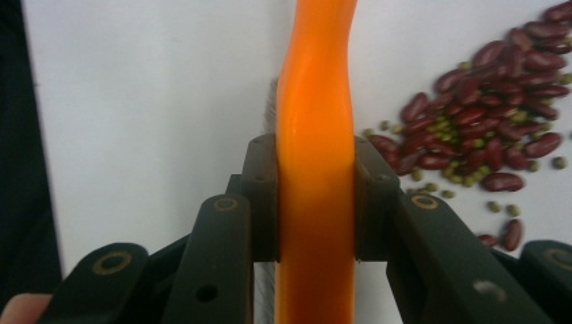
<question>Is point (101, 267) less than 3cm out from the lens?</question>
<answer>no</answer>
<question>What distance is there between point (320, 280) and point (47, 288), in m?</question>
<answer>0.184m</answer>
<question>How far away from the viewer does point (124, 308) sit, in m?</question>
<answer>0.049m</answer>
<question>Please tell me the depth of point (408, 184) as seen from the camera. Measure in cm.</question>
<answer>13.6cm</answer>
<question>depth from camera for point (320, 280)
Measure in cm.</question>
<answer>8.1cm</answer>
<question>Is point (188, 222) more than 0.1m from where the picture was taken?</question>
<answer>yes</answer>
